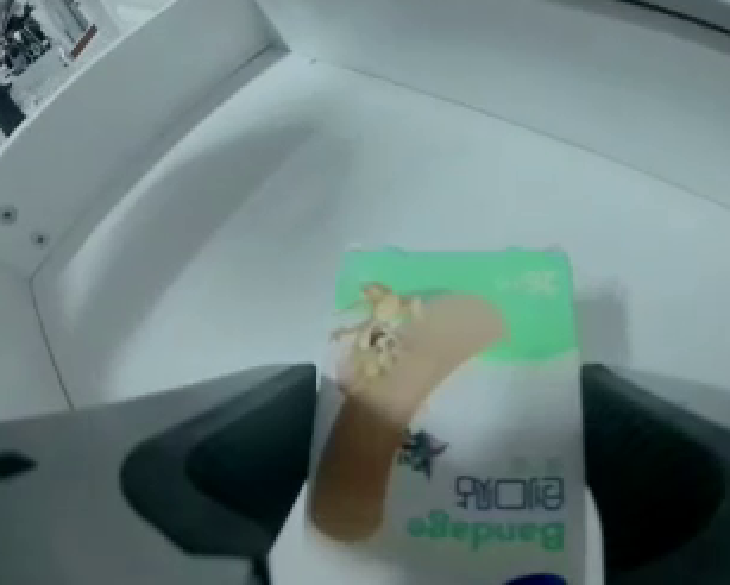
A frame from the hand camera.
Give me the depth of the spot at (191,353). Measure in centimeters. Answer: 18.2 centimeters
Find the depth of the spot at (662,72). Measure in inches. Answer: 3.6 inches
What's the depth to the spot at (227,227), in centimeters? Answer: 20.7 centimeters
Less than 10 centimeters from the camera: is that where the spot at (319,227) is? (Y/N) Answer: N
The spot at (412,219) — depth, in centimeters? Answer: 17.2 centimeters
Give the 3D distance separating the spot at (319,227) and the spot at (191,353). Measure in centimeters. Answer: 9.0 centimeters
